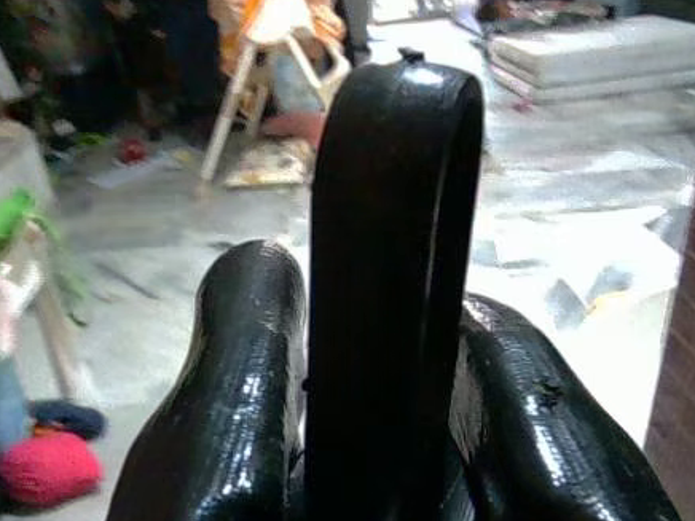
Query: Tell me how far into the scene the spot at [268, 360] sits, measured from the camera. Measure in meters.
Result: I'd estimate 0.068 m.
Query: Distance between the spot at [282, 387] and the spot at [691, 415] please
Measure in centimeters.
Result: approx 75.4 cm
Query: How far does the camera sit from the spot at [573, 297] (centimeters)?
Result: Somewhere near 144.9 cm.
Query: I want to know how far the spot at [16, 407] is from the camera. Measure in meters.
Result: Around 1.193 m.
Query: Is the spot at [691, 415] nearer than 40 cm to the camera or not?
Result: No
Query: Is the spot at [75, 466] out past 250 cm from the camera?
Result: No
